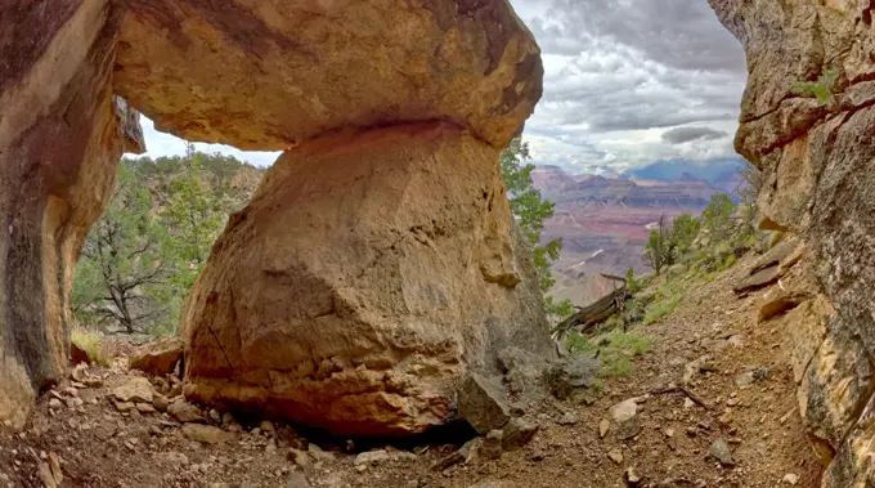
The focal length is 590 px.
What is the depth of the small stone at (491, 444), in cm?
420.3
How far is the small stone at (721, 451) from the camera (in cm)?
350.0
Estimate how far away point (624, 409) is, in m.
4.285
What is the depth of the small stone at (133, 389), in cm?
490.0
